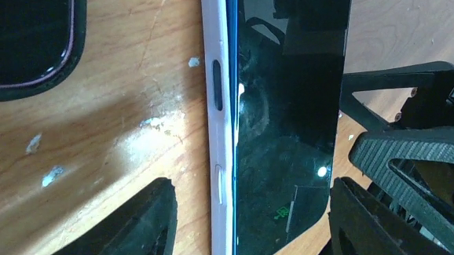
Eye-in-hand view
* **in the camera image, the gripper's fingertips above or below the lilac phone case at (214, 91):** Below
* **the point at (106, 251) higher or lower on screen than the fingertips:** Lower
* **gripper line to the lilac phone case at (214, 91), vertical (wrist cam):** Up by 22 millimeters
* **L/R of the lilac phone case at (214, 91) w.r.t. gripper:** Left
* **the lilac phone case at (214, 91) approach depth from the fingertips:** 30 millimeters
